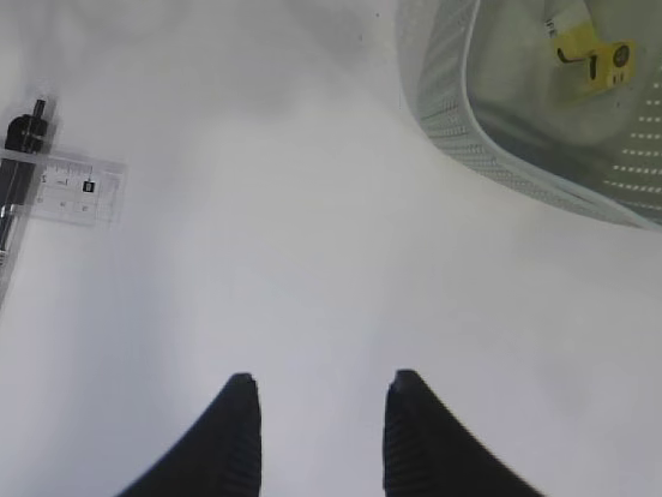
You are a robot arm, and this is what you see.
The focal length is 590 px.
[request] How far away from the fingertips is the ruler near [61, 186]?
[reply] Around 21.7 cm
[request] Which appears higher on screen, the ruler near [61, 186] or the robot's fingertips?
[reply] The ruler near [61, 186]
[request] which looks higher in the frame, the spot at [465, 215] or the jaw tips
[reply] The spot at [465, 215]
